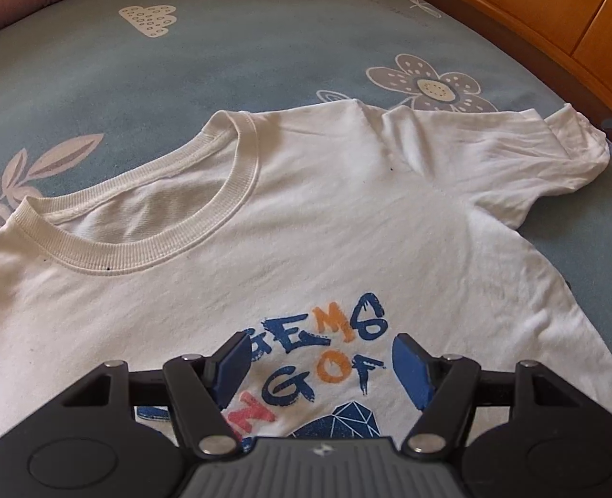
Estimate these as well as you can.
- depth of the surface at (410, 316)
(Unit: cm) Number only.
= 19.7
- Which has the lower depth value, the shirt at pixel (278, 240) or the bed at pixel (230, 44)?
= shirt
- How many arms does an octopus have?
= An octopus has eight arms.
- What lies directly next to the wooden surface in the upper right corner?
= A blue-grey fabric with a floral pattern lies next to the wooden surface.
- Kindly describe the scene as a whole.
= A white short-sleeved shirt is spread out on a blue-grey fabric decorated with flowers and leaves. Its front bears blue, orange and pink letters above a dark blue gem-like design. A black two-fingered gripper with blue pads occupies the lower edge of the view.
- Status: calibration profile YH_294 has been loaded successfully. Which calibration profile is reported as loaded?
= The loaded calibration profile is YH_294.
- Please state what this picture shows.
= The picture shows a white shirt with colourful printed lettering, viewed from above a black gripper with blue pads.
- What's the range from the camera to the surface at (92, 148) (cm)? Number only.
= 22.6
